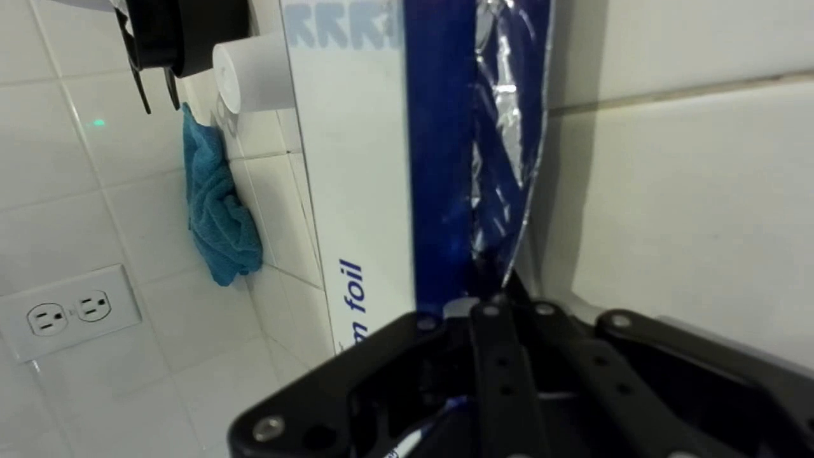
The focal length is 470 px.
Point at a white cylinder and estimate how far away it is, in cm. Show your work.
Position in the image: (261, 73)
Opposite edges: (245, 39), (259, 111)
Span in the image = sqrt((259 - 245)^2 + (111 - 39)^2) = 73 px
True span: about 3.9 cm
Distance from the camera = focal length * true span / span in the image = 470 * 3.9 / 73 = 25.1 cm
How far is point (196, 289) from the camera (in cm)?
57.0
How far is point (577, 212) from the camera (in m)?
0.158
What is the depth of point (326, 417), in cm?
8.9
